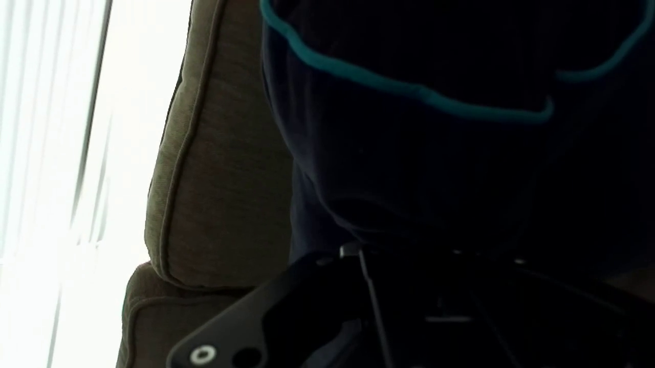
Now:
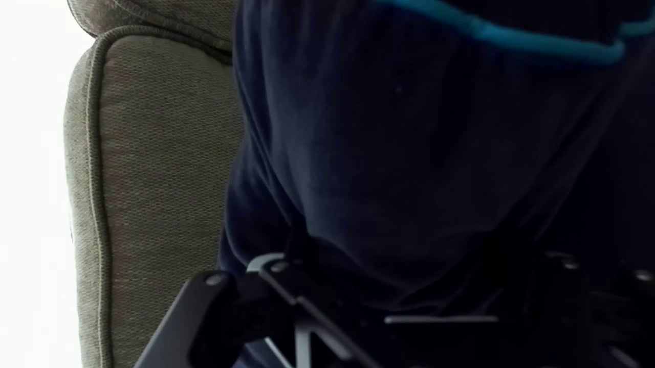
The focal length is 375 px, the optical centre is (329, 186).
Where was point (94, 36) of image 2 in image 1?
out of view
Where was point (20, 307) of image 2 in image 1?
[129, 31]
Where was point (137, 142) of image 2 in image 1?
out of view
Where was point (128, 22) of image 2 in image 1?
out of view
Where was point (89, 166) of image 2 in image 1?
out of view
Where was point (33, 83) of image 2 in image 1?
out of view
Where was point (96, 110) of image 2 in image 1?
out of view
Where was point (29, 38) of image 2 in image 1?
out of view
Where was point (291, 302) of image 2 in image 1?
on the gripper
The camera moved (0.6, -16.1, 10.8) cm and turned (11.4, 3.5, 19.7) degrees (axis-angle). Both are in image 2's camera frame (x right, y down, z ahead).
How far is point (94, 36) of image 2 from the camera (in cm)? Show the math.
In image 1: out of view, so can't triangulate
Depth by eye ≈ 36.2 cm
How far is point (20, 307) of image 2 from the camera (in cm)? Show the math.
In image 1: (129, 31)
Lens distortion: small
With the camera's turn undone = (129, 31) rotated by (-11.4, -3.5, -19.7) degrees = (80, 185)
Shift in y = 185 − 307 = -122 px
Pixels from centre = 185 − 186 = -1 px
Depth = (focal length × move down − pixels from centre × move ahead) ÷ shift = (375 × (-16.1) − (-1) × 10.8) ÷ (-122) = (-6037.5 − (-10.8)) ÷ (-122) = -6026.7 ÷ (-122) = 49.4 cm
